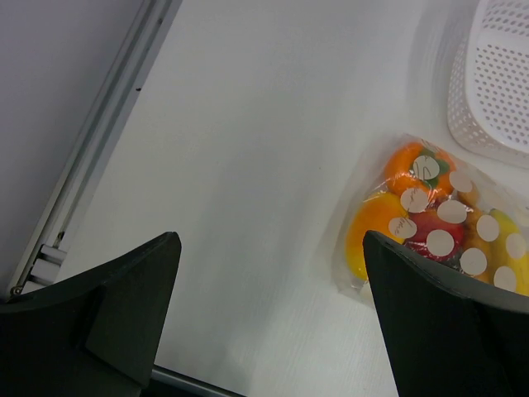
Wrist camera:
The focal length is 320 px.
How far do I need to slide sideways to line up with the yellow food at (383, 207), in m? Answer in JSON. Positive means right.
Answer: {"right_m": 0.133}
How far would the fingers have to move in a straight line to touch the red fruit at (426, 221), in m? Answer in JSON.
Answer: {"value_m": 0.280}
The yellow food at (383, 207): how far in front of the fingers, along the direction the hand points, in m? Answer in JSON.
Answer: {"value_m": 0.160}
